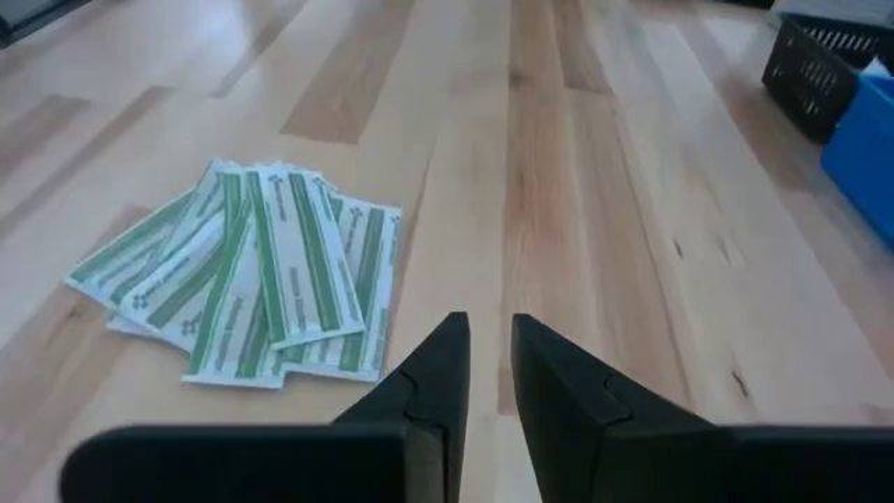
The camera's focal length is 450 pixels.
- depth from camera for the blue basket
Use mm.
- approximately 282 millimeters
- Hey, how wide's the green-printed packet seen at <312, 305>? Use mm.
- approximately 34 millimeters
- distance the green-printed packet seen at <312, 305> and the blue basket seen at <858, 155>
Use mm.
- approximately 338 millimeters
